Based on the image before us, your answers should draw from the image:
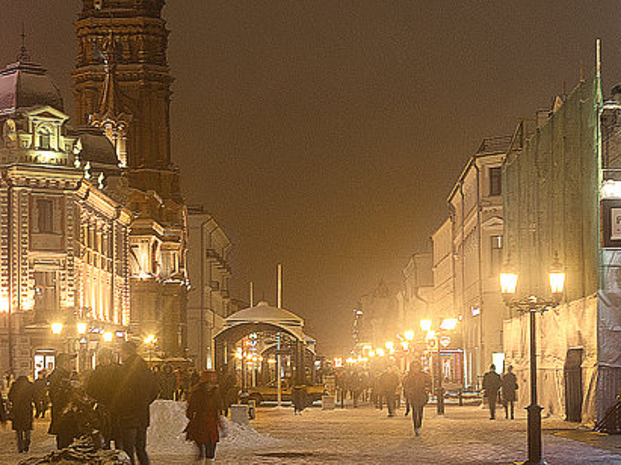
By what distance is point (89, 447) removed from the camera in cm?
1770

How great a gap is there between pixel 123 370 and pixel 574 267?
86.2 ft

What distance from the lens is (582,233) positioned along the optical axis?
1870 inches

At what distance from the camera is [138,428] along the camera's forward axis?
78.1ft

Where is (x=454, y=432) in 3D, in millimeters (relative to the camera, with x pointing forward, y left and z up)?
(44608, -3272, -4584)

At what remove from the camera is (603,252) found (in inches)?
1788

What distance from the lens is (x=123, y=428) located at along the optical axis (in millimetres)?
23775

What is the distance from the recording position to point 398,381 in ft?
210

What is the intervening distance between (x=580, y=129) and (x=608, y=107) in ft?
16.3

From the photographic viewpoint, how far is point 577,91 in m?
47.7

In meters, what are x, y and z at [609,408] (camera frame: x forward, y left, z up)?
(42.74, -6.52, -3.83)

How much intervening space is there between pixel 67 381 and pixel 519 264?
34.2 metres

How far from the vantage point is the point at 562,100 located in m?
54.6

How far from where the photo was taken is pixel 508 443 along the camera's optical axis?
38.1 meters

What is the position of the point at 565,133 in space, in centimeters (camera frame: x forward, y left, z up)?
(4901, -644, 252)

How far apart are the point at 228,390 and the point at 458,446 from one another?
1574 cm

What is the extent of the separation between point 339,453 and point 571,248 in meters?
16.3
